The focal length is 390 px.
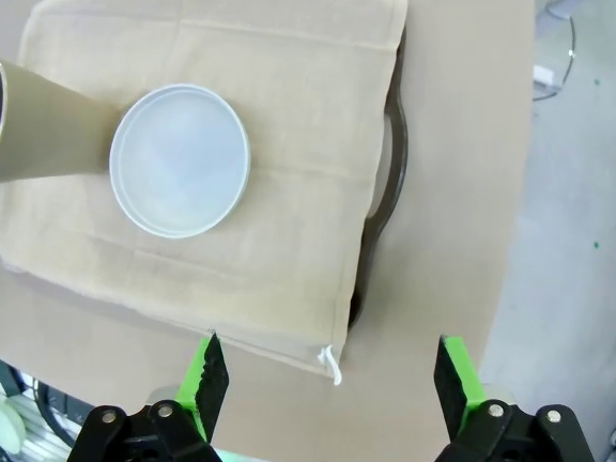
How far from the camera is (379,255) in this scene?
1.054 ft

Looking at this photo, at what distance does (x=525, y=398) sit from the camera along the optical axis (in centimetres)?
122.4

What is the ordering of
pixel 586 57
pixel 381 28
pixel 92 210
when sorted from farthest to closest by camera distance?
pixel 586 57 → pixel 92 210 → pixel 381 28

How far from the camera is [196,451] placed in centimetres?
8.1

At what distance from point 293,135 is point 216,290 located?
0.471ft

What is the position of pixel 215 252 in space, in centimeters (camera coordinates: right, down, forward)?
(-7.8, 1.8, 32.2)

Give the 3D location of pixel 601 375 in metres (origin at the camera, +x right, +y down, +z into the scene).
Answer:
(1.203, 0.596, 1.186)

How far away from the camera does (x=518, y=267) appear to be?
1177mm

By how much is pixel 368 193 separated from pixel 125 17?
0.286 metres

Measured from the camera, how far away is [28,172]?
217 millimetres

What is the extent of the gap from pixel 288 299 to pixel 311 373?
8.1 centimetres

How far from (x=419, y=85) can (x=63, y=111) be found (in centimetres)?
28.2

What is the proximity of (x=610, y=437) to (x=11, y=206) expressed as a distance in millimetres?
2172

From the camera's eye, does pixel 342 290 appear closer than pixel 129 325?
Yes

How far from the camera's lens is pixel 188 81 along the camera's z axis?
12.30 inches

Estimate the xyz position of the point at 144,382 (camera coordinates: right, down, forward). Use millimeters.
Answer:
(-170, 156, 357)

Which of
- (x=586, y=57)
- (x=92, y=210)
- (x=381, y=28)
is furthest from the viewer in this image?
(x=586, y=57)

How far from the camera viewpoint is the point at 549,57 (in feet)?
3.552

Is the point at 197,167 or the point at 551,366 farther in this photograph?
the point at 551,366

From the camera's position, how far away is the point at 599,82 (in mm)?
1069

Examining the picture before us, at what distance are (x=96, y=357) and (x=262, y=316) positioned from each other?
209 millimetres

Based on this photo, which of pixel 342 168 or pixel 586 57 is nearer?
pixel 342 168

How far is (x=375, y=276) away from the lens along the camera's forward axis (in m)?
0.323
